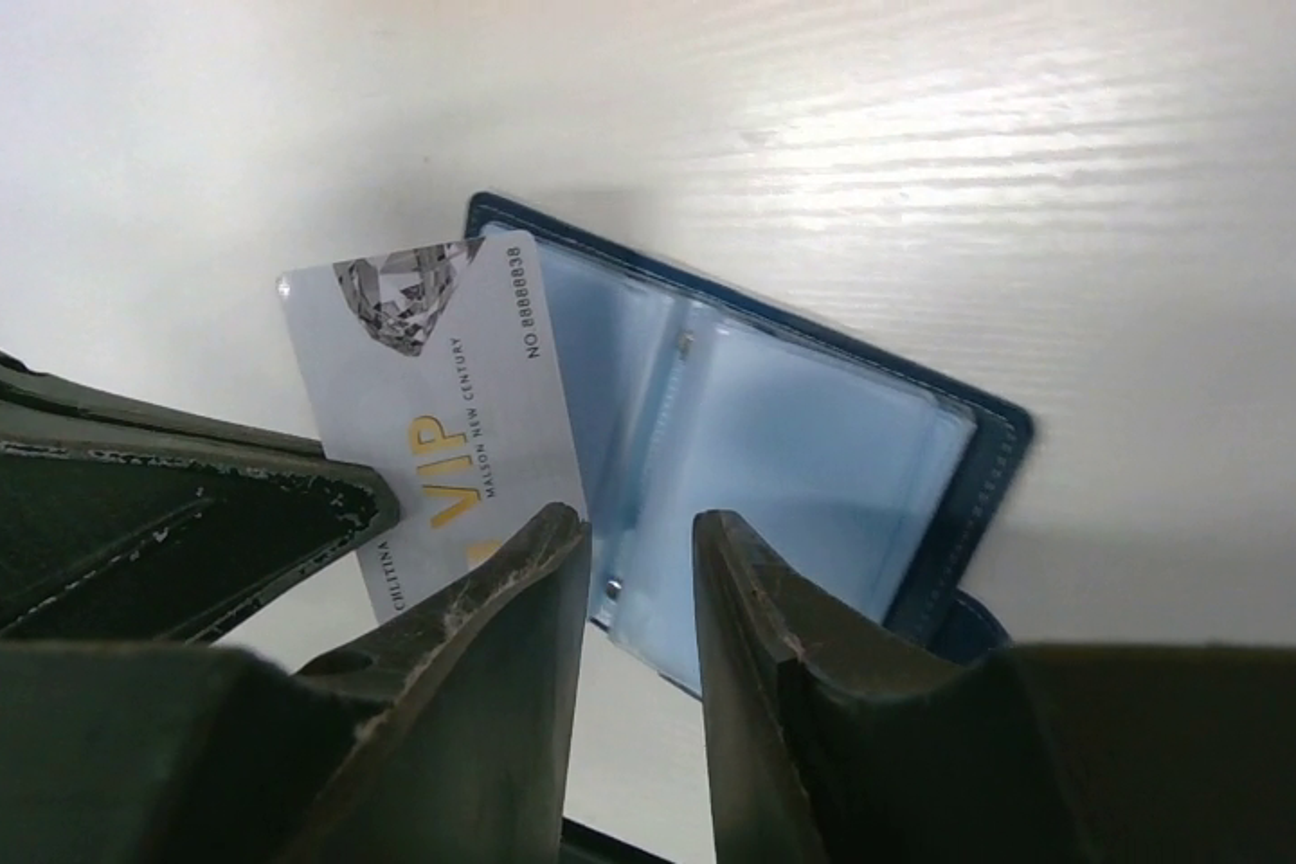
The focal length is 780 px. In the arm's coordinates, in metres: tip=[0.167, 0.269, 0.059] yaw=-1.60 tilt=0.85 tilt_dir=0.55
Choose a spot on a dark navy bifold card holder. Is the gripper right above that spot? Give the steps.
Dark navy bifold card holder: at (744, 413)
Going straight down, the gripper lands at: (739, 474)
Error right in the image ~ 0.001 m
Error up in the image ~ 0.015 m
Image right, in the arm's axes = (cos(yaw), sin(yaw)) = (cos(-1.60), sin(-1.60)) = (-0.029, -1.000)
Image up, in the arm's axes = (-sin(yaw), cos(yaw)) = (1.000, -0.029)
Move = error right * image right + error up * image up = 0.001 * (-0.029, -1.000) + 0.015 * (1.000, -0.029) = (0.015, -0.001) m
Goal = tip + move = (0.167, 0.269) + (0.015, -0.001) = (0.182, 0.268) m
Distance to move = sqrt(0.015**2 + (-0.001)**2) = 0.015 m
Lined up (within 0.02 m)? 0.015 < 0.02, so yes
